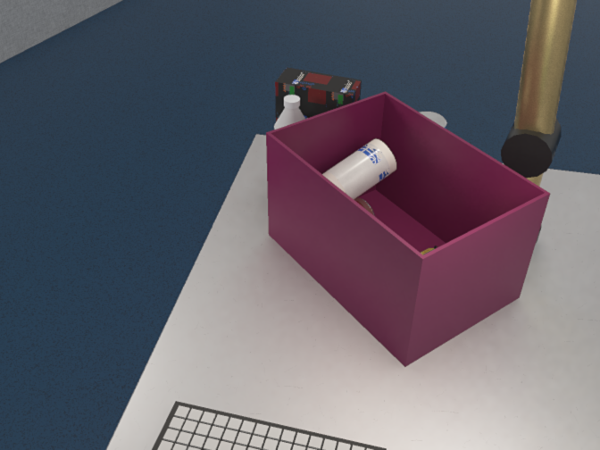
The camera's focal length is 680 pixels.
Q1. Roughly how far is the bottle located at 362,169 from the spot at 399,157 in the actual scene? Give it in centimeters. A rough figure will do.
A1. About 13 centimetres

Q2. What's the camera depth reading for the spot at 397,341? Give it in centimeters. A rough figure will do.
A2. About 102 centimetres

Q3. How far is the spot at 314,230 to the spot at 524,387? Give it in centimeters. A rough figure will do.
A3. About 40 centimetres

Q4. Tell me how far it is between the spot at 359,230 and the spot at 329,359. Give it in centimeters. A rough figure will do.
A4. About 21 centimetres

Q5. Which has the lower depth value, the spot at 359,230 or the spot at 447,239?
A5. The spot at 359,230

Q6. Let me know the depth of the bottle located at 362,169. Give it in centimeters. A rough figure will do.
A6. About 118 centimetres

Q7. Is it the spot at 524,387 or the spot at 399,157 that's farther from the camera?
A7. The spot at 399,157

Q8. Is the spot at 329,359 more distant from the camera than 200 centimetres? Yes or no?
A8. No

